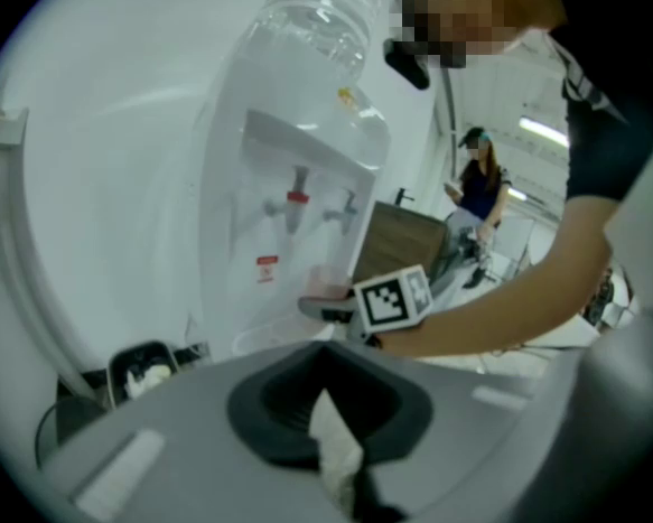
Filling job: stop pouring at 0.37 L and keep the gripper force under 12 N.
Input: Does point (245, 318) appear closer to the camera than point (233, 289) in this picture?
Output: no
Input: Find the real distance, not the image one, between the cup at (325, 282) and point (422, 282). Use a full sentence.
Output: The cup at (325, 282) and point (422, 282) are 6.0 inches apart.
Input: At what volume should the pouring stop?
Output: The pouring should stop at 0.37 L.
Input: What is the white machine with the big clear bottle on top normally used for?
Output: Dispensing drinking water
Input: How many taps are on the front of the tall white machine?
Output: Two
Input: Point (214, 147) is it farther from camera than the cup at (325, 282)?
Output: no
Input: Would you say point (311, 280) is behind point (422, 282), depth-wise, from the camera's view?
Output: yes
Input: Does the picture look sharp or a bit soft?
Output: A bit soft and hazy
